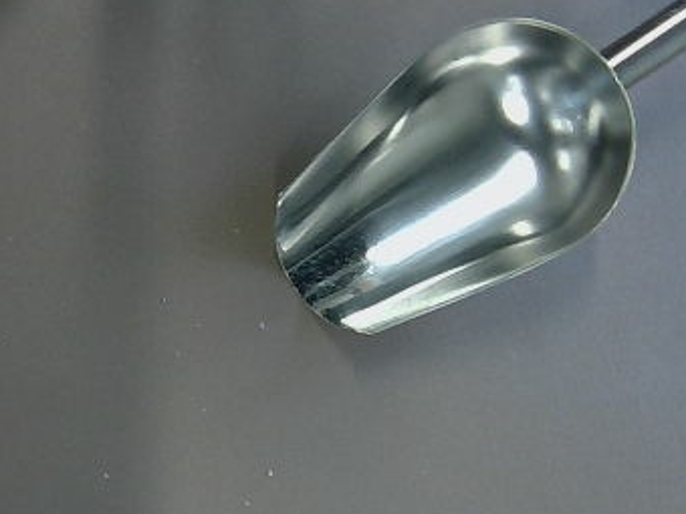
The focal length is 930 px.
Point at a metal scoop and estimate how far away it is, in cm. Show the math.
Pixel: (493, 154)
Edge pixels: (507, 21), (614, 199)
Size in the image = √((614 − 507)² + (199 − 21)²) = 208 px
True size ≈ 8.1 cm
Depth = focal length × true size / size in the image = 930 × 8.1 / 208 = 36.2 cm
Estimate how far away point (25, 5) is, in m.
0.413
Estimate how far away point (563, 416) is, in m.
0.392
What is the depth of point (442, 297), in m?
0.383
